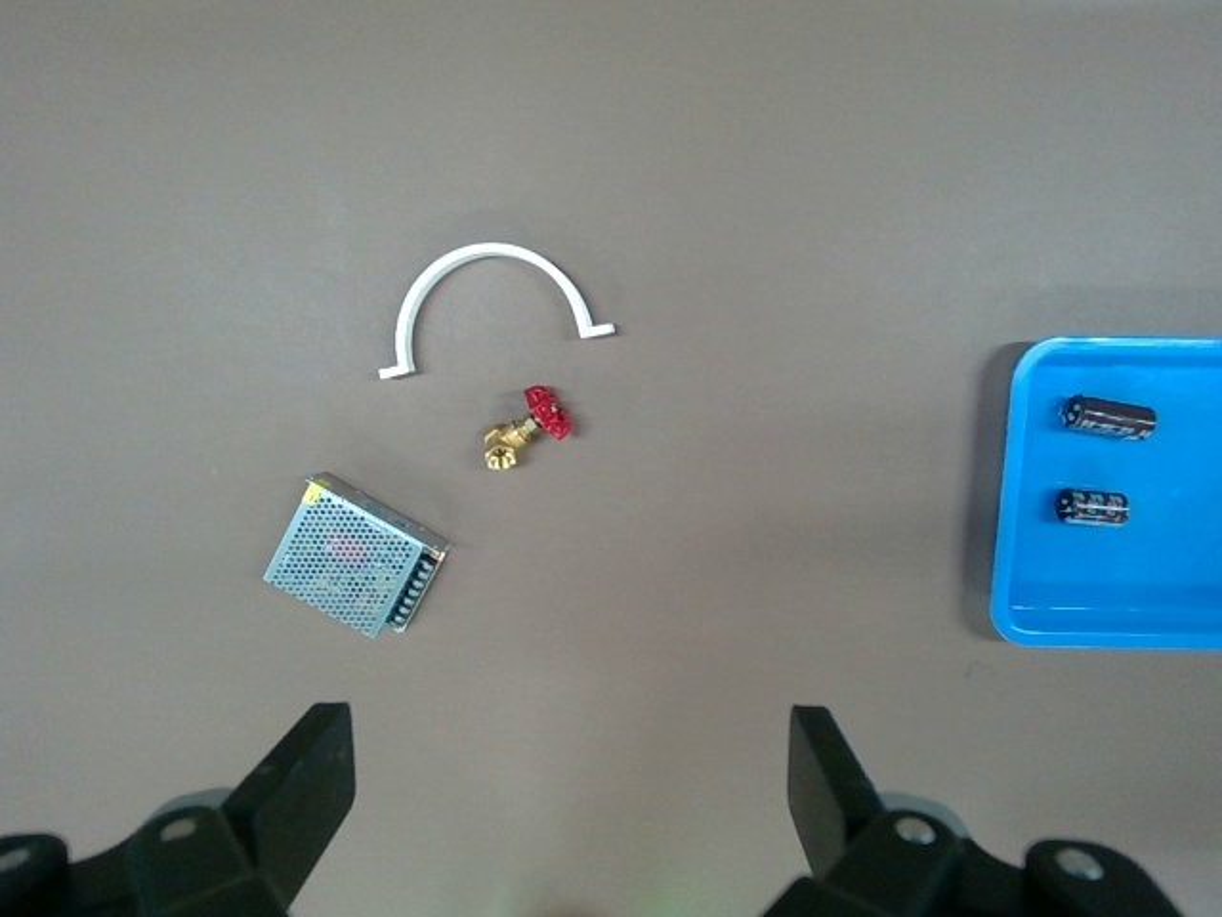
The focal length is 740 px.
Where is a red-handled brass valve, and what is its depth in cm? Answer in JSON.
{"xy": [503, 440], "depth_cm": 61.9}
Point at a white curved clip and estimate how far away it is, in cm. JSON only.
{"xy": [489, 249], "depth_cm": 60.7}
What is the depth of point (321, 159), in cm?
61.5
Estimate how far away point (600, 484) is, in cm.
65.2
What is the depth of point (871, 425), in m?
0.639
